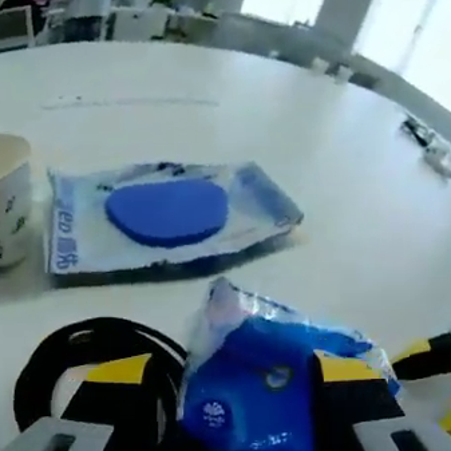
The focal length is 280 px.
(1) If paper is unrolled rightward across the image from beyond both, which of the crinkled blue plastic packet at (246, 376) or the blue disc vanishes under it first?
Solution: the blue disc
(2) If the blue disc and the crinkled blue plastic packet at (246, 376) traded places in a tray, with the blue disc moving to where the crinkled blue plastic packet at (246, 376) is, which way in the image would the blue disc move, left or right?
Solution: right
(3) If the picture loses rows of pixels from its bottom, does the blue disc outlast the crinkled blue plastic packet at (246, 376)?
Solution: yes
(4) In a NumPy image array indexed as img[row, col] with row 0 at the top, is the row index of the crinkled blue plastic packet at (246, 376) smaller than that of the blue disc?
Solution: no
(5) If both were identical tools, which would look smaller to this wrist camera, the crinkled blue plastic packet at (246, 376) or the blue disc?
Solution: the blue disc
(6) Rebuilding this photo as paper cutout layers, should the crinkled blue plastic packet at (246, 376) be placed in front of the blue disc?
Solution: yes
